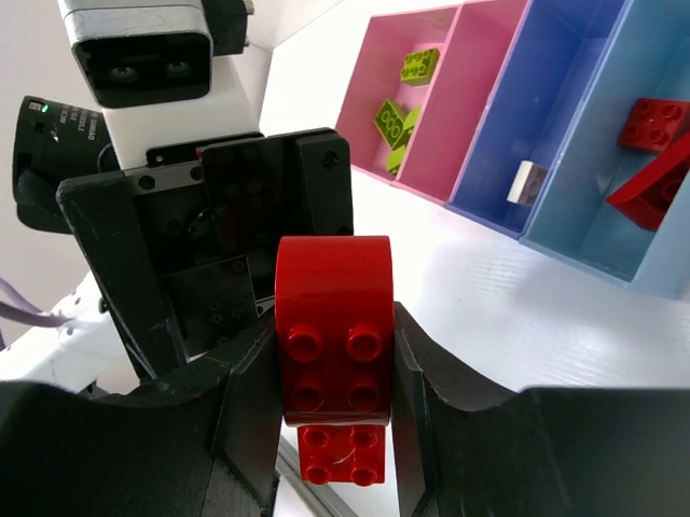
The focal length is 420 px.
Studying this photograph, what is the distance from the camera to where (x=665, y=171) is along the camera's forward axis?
246 millimetres

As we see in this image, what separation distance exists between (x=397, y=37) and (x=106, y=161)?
0.39m

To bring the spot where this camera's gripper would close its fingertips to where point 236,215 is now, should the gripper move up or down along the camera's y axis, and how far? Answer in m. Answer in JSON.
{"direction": "up", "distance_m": 0.036}

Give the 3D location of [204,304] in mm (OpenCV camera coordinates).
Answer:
(-68, 22, 191)

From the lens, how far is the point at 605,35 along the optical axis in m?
0.32

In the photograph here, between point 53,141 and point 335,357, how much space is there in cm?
19.0

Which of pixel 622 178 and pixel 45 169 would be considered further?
pixel 622 178

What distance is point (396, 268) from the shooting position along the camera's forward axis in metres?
0.49

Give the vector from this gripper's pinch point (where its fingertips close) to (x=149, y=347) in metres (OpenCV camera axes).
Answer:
(-0.069, 0.014, 0.003)

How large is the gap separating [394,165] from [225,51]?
1.042 feet

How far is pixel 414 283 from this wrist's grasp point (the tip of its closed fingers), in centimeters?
31.7

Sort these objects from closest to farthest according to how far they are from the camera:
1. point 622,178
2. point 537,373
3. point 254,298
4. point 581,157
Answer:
point 254,298, point 581,157, point 622,178, point 537,373

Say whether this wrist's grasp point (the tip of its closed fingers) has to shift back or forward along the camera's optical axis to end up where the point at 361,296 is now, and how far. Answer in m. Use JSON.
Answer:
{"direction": "back", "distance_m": 0.039}

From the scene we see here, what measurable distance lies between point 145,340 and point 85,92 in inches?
31.33

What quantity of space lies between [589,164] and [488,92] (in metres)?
0.16

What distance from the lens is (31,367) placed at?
1.009 feet

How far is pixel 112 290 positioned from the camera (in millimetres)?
148

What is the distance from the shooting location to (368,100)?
20.11 inches

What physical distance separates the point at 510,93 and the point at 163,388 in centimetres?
32.8

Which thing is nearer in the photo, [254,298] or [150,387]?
[150,387]

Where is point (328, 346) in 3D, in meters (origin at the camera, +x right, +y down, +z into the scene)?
(-0.007, 0.024, 0.111)

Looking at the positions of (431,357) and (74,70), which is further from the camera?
(74,70)

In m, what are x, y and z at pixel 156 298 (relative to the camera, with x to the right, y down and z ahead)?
(-0.072, 0.016, 0.154)

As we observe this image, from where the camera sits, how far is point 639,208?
10.31 inches

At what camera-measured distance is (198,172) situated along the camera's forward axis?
172 mm

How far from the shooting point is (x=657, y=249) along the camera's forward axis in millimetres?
220

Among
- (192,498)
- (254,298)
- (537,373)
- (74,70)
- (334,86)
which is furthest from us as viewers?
(74,70)
